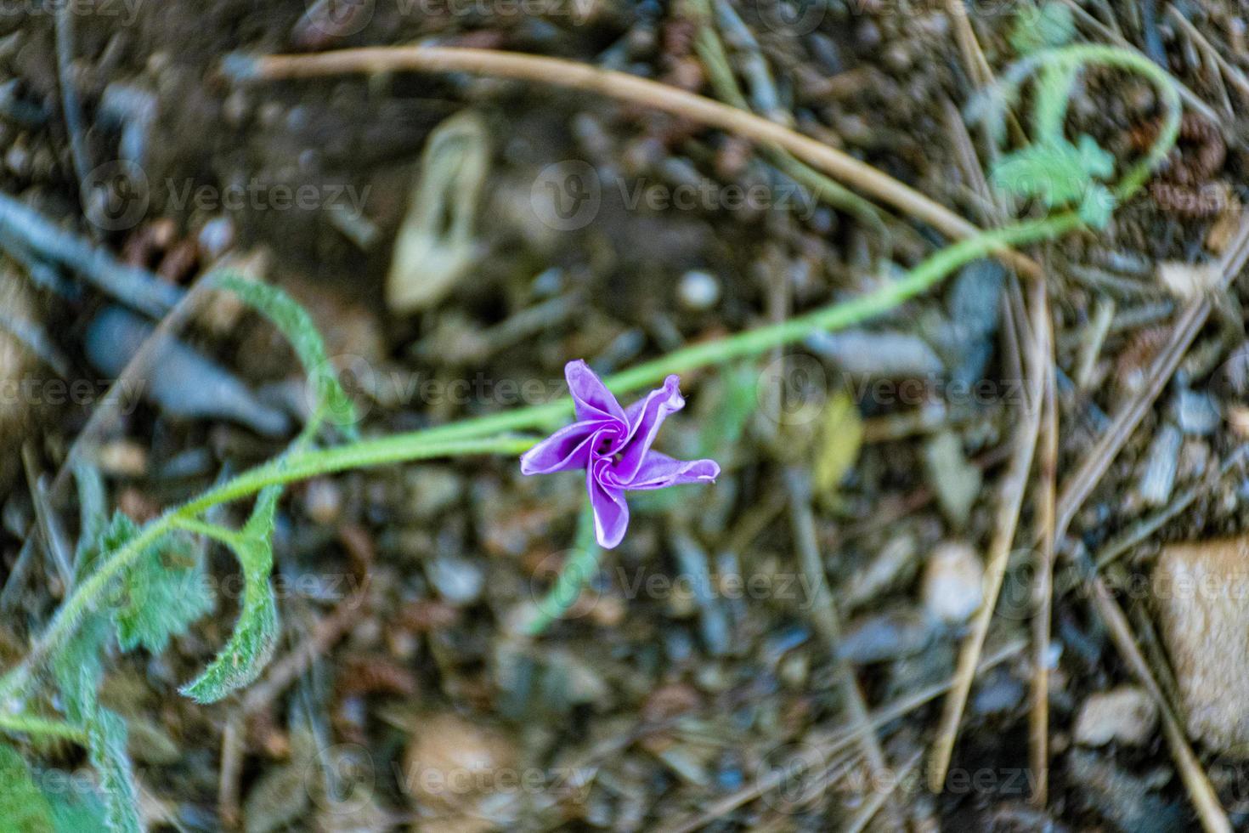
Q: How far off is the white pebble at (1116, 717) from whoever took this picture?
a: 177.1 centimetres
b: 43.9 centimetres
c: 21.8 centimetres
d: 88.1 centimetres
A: c
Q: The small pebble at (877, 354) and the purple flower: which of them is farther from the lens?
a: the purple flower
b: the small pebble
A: b
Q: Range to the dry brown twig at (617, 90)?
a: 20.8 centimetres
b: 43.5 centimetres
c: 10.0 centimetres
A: a
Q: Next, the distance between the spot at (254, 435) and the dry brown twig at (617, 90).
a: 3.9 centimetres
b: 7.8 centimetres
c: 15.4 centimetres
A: b
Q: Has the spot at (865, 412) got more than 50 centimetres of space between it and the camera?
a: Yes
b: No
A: b
